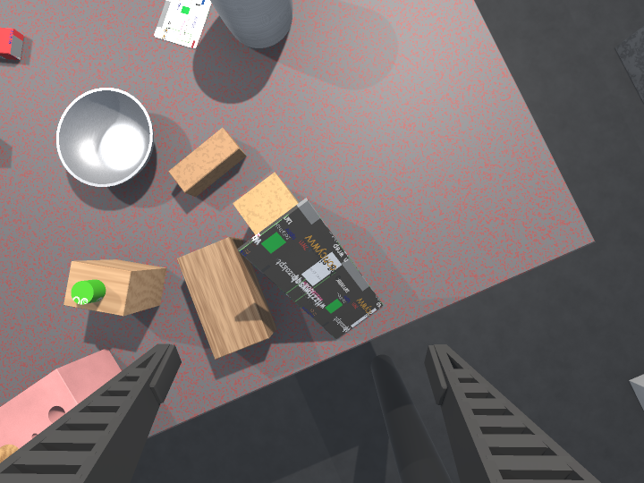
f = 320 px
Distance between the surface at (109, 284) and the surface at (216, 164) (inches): 6.2
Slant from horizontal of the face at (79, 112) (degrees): 62
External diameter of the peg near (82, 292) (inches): 0.9
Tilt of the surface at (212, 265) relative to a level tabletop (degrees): 0
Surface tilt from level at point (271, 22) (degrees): 86
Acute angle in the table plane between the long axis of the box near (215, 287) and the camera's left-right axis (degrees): 68
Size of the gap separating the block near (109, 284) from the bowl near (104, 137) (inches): 3.1
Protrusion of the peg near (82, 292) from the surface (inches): 0.6
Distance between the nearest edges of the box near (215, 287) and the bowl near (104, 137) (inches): 4.1
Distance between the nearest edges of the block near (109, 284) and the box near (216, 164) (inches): 3.5
